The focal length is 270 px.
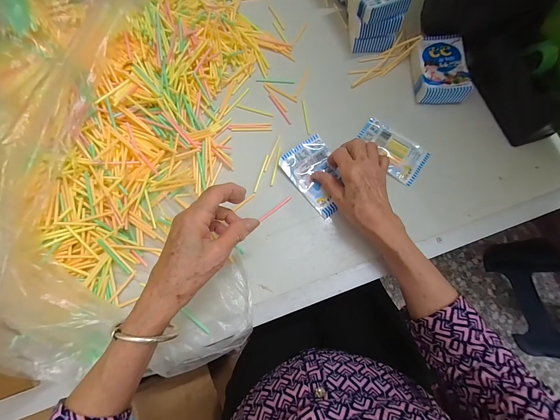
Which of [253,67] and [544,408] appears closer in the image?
[544,408]

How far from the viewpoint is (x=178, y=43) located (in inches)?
16.17

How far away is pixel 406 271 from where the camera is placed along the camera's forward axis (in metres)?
0.310

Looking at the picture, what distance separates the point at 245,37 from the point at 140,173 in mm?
290

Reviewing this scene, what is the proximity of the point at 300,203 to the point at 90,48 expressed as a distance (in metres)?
0.359

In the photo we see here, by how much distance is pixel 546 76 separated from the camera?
0.349 m

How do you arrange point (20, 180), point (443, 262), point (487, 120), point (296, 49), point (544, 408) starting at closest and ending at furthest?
point (544, 408) < point (20, 180) < point (487, 120) < point (296, 49) < point (443, 262)

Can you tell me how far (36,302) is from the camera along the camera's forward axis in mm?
282

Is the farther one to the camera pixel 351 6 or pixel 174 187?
pixel 351 6

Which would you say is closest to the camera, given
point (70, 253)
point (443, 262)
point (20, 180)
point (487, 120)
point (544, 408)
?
point (544, 408)

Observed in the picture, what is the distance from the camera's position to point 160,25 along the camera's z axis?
0.408 metres

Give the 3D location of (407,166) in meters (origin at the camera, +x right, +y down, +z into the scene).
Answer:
(0.184, -0.062, 0.385)

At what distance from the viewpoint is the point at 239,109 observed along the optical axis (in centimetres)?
42.6

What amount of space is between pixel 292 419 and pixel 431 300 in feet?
0.648

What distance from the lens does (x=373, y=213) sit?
31.4cm

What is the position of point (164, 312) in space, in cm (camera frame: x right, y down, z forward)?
(-9.7, 8.6, 22.3)

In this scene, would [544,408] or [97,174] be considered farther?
[97,174]

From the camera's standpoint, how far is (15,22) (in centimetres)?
32.9

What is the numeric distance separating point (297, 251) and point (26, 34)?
445 mm

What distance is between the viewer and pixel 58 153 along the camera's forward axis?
1.086 feet

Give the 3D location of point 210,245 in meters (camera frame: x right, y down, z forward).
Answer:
(-0.066, 0.033, 0.249)

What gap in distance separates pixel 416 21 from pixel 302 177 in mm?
357

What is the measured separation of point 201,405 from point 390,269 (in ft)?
1.295
